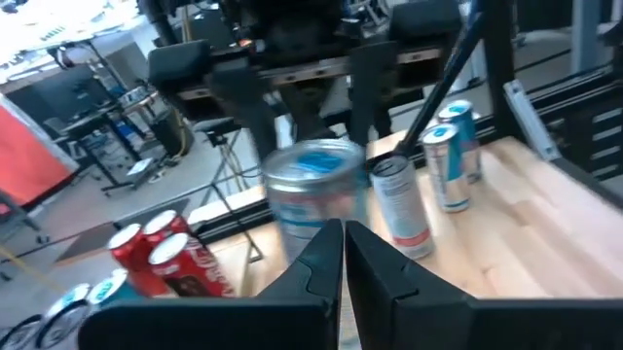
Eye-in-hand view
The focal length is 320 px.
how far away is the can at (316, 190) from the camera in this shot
Around 148 millimeters.
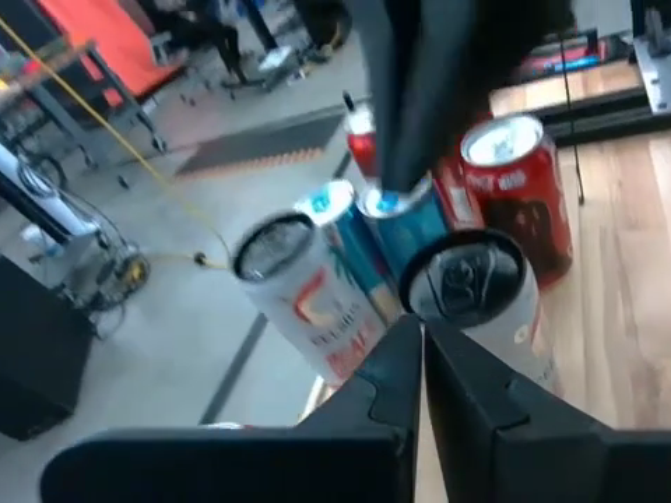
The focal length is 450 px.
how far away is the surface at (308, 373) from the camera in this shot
Around 1600 millimeters.
